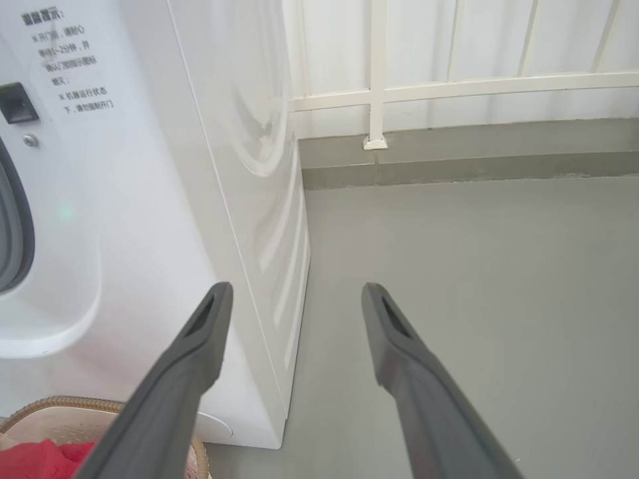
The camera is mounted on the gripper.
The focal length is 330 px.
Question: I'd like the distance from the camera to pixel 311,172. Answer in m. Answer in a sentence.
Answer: Pixel 311,172 sits 1.071 metres from the camera.

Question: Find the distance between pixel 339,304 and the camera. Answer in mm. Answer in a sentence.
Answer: From the lens, pixel 339,304 is about 682 millimetres away.

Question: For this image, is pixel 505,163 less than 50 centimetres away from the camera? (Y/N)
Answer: N

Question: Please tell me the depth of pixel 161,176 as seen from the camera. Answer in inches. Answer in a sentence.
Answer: In camera coordinates, pixel 161,176 has a depth of 7.3 inches.

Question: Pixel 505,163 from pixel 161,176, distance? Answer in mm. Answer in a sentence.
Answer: The distance separating pixel 505,163 and pixel 161,176 is roughly 1069 millimetres.

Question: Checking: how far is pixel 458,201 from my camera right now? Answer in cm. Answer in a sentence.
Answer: Measured from the camera, pixel 458,201 is 98.4 centimetres away.

